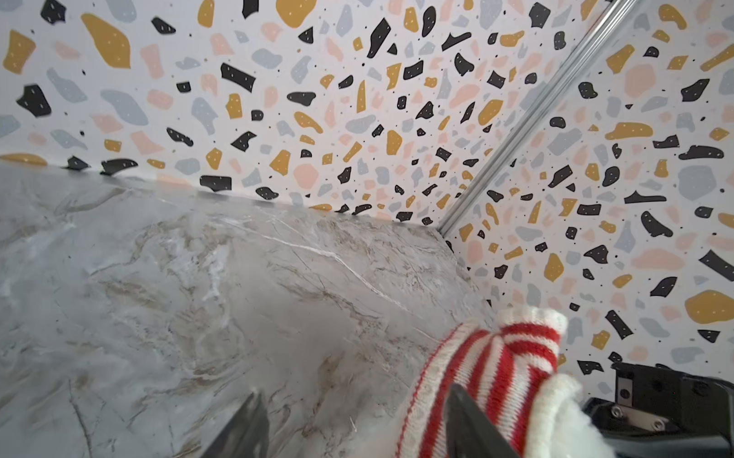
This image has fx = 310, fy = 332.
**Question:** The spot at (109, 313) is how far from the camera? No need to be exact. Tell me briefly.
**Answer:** Around 0.34 metres.

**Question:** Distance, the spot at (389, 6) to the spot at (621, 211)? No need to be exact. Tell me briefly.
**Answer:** Approximately 0.61 metres.

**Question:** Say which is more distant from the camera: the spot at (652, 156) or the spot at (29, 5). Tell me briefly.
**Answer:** The spot at (652, 156).

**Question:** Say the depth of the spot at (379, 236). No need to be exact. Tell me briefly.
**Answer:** The camera is 0.74 metres from the spot at (379, 236).

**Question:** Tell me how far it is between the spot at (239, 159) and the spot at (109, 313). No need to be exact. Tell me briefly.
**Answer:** About 0.32 metres apart.

